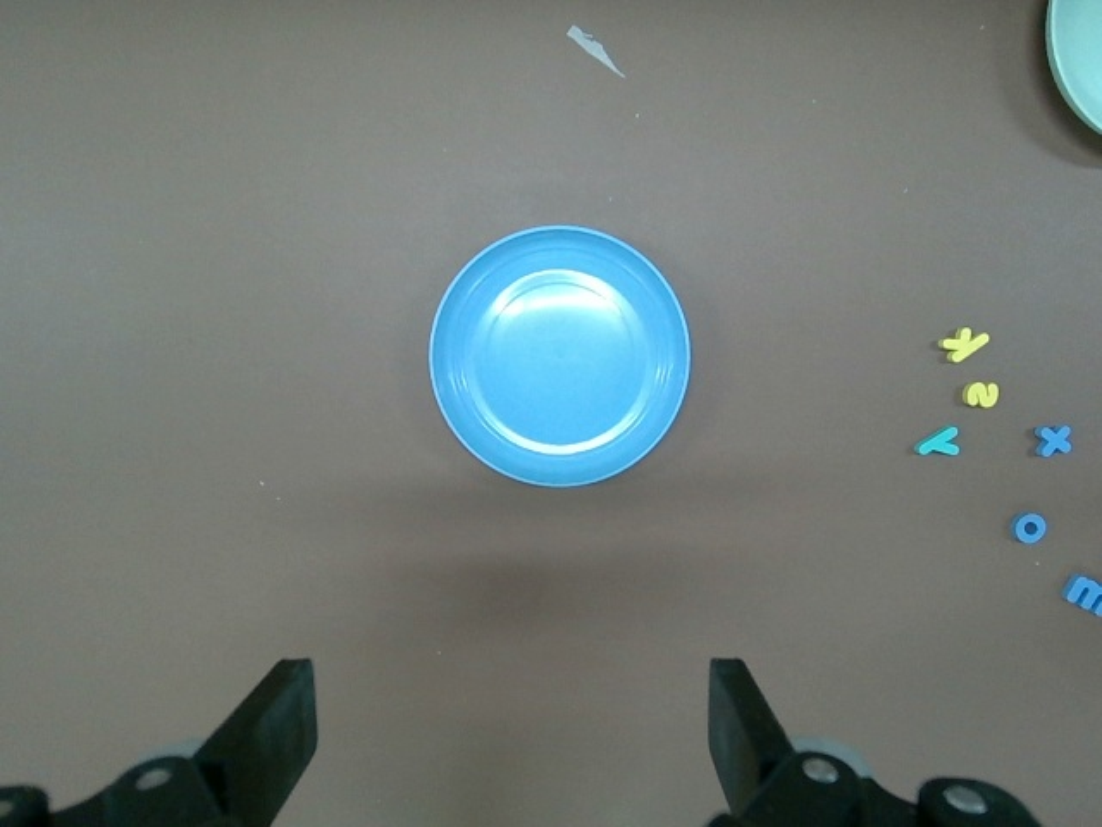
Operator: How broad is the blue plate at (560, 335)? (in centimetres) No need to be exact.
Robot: 20 cm
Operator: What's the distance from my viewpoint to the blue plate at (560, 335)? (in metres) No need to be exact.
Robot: 0.52 m
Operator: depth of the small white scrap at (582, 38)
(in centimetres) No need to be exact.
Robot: 50 cm
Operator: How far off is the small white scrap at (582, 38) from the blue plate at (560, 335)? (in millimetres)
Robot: 224 mm
